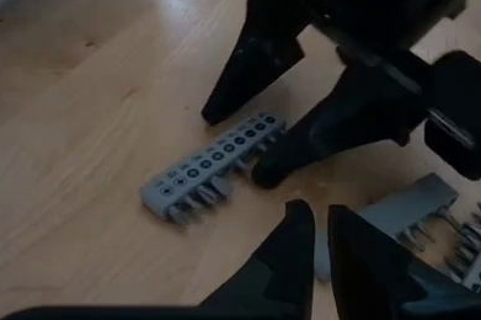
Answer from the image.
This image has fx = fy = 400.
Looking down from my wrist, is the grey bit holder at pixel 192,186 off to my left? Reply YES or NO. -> YES
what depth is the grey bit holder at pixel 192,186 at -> ~18.5 centimetres
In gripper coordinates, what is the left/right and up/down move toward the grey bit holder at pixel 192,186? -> 5.1 centimetres to the left and 2.2 centimetres down
